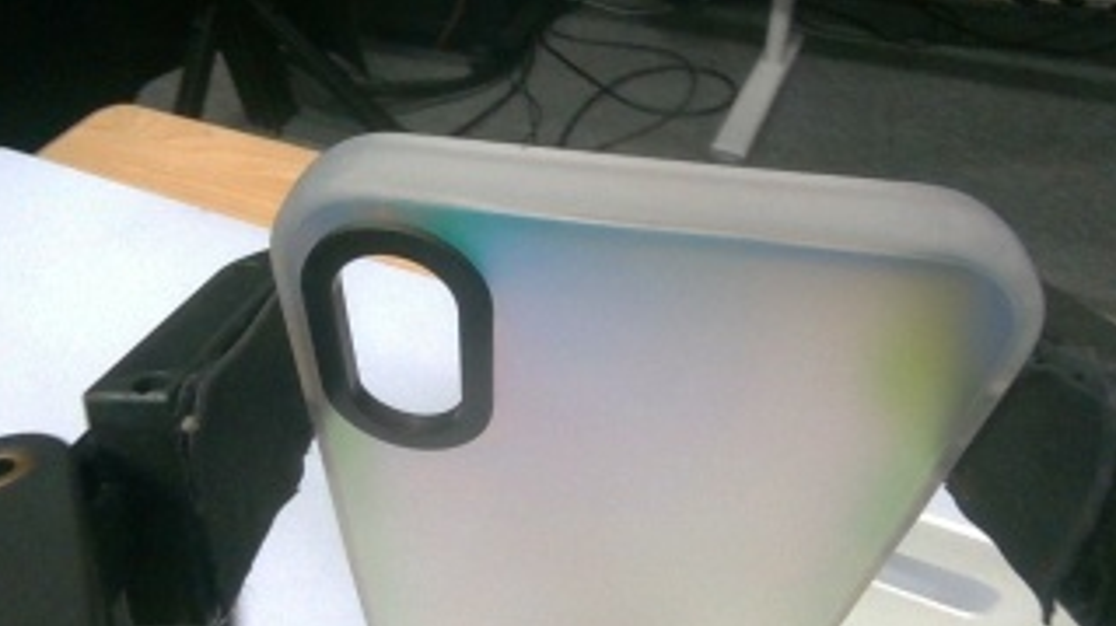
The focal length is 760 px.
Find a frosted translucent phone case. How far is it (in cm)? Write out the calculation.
Position in the image: (669, 421)
Endpoints: (306, 400), (998, 400)
Span in pixels = 998 − 306 = 692 px
Real span ≈ 6.7 cm
Distance = focal length × real span ÷ span in pixels = 760 × 6.7 ÷ 692 = 7.4 cm
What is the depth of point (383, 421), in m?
0.080
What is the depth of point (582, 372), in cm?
7.3
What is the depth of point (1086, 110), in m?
1.529
